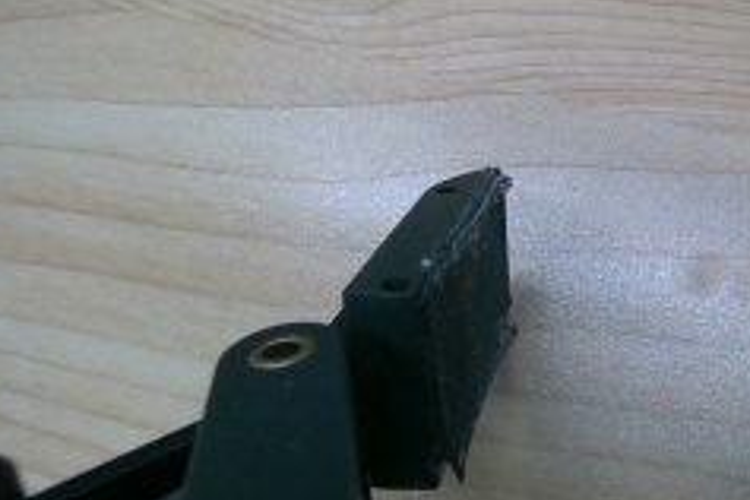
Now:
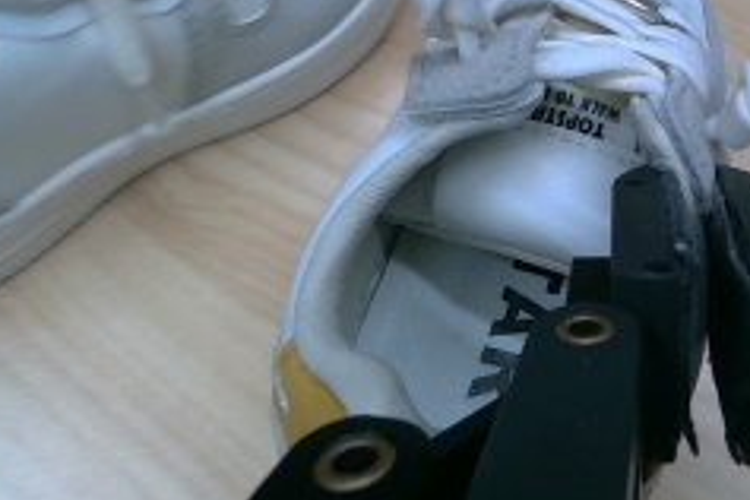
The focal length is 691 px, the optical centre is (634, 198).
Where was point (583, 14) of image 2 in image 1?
out of view
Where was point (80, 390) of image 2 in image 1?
out of view
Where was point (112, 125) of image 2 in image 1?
out of view
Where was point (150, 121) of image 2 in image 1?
out of view
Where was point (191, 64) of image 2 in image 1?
out of view
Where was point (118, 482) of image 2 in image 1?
out of view
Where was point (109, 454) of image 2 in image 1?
out of view
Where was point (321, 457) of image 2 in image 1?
on the gripper
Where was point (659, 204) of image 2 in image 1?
on the gripper
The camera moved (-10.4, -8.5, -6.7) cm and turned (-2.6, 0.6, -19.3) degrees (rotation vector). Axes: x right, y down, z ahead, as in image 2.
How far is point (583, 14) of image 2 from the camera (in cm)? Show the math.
Same point in image 1: out of view, so can't triangulate
Depth ≈ 11.3 cm
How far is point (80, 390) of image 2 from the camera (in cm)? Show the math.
Same point in image 1: out of view, so can't triangulate
Depth ≈ 15.7 cm
